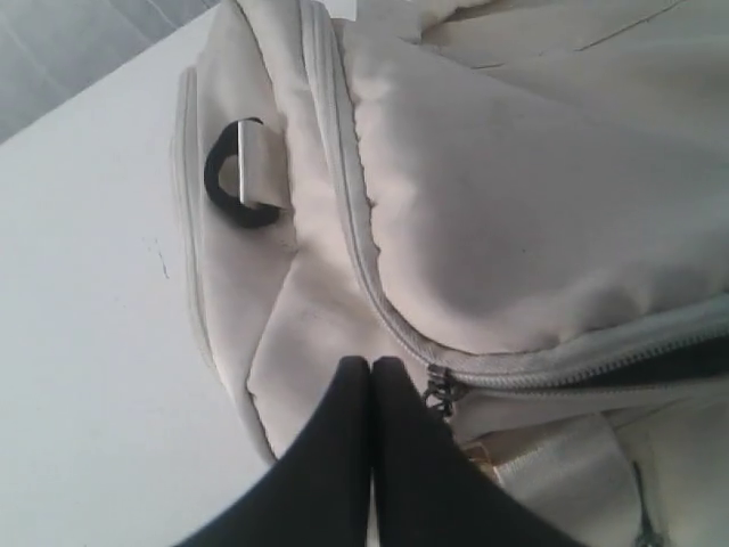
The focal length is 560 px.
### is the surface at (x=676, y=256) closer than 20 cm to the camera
yes

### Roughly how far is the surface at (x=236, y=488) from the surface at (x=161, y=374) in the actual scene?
The segment joining the surface at (x=236, y=488) and the surface at (x=161, y=374) has a length of 11.1 cm.

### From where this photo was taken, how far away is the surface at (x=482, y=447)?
The distance between the camera and the surface at (x=482, y=447) comes out to 17.9 cm.

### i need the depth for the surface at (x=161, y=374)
The distance between the lens and the surface at (x=161, y=374) is 43.4 cm.

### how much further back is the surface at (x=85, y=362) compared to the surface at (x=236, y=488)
The front-to-back separation from the surface at (x=236, y=488) back to the surface at (x=85, y=362) is 8.9 cm.

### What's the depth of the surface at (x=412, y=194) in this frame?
Seen from the camera, the surface at (x=412, y=194) lies at a depth of 18.0 cm.

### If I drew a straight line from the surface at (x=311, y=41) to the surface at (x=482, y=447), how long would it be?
The real-world distance between the surface at (x=311, y=41) and the surface at (x=482, y=447) is approximately 17.0 cm.

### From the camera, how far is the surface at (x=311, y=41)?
The estimated depth of the surface at (x=311, y=41) from the camera is 23.5 cm.

